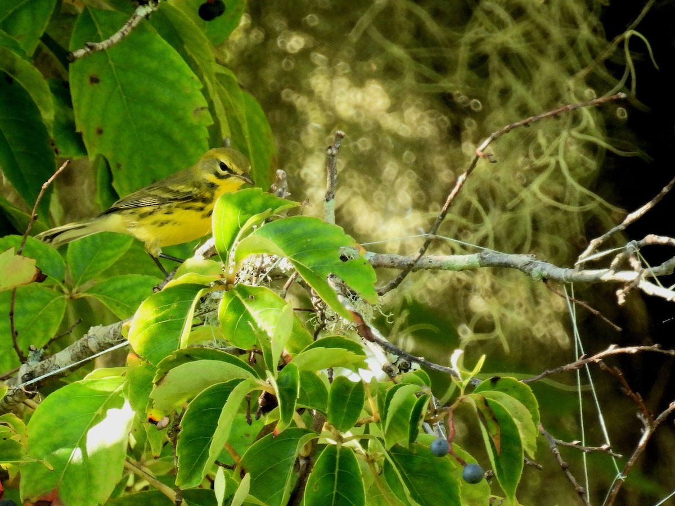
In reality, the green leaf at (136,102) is 2.7 in wide.
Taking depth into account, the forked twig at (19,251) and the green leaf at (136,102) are 5.8 in apart.
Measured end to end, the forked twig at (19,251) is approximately 3.6 in.
